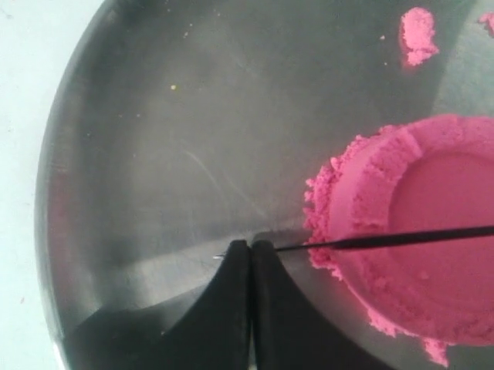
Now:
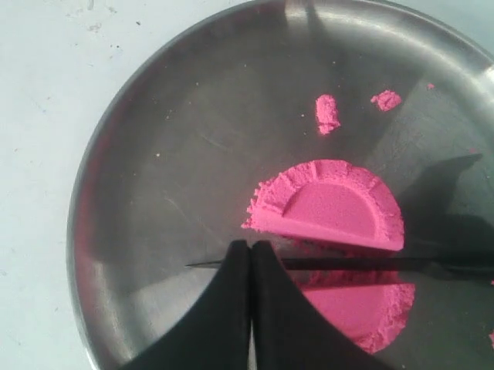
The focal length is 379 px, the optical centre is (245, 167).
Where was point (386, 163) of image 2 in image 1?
out of view
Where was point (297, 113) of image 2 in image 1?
[375, 34]
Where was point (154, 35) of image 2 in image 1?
out of view
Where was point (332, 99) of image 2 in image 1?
[428, 14]
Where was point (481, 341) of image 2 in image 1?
out of view
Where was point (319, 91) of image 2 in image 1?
[406, 3]
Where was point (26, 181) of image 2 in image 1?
out of view
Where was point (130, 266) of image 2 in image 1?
[133, 246]
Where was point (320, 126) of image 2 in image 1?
[410, 52]
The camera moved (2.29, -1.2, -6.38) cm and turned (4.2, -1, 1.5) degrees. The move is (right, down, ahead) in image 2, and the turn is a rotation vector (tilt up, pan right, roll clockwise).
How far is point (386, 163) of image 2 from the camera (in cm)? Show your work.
Match in image 1: out of view, so can't triangulate
Depth ≈ 21.1 cm
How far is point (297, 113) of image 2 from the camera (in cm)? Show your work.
Match in image 1: (375, 34)
Lens distortion: small
Corrected for the turn = (375, 34) rotated by (-4.2, 1, -1.5) degrees = (376, 60)
Parallax in x = 376 - 297 = 79 px
Pixels from centre = 376 - 245 = 131 px
Depth = (focal length · move right - pixels from centre · move ahead) / parallax = (379 · 2.29 - 131 · (-6.38)) / 79 = (867.91 - (-835.78)) / 79 = 1703.69 / 79 = 21.6 cm
